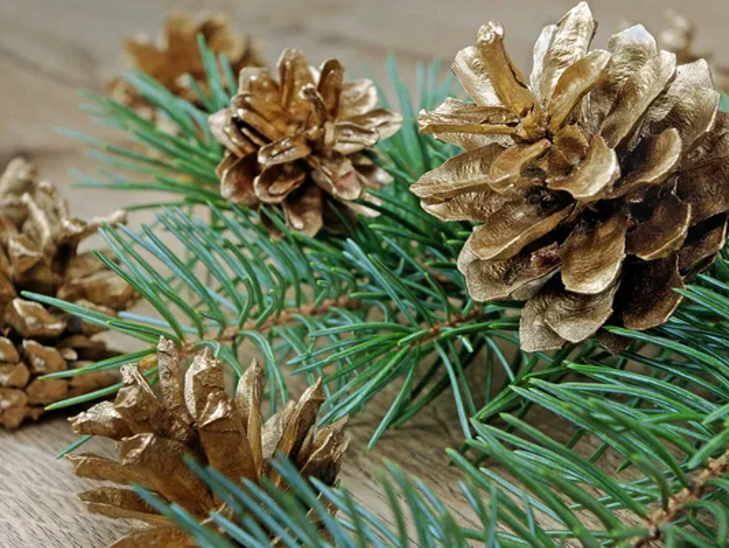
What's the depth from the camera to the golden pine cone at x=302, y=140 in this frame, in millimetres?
361 millimetres
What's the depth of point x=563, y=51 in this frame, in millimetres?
307 millimetres
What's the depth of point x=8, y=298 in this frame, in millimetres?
360 millimetres
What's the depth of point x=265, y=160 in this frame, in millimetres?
355 millimetres
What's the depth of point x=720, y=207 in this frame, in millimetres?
297 millimetres
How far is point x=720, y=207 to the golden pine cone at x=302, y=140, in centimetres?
11.5 centimetres
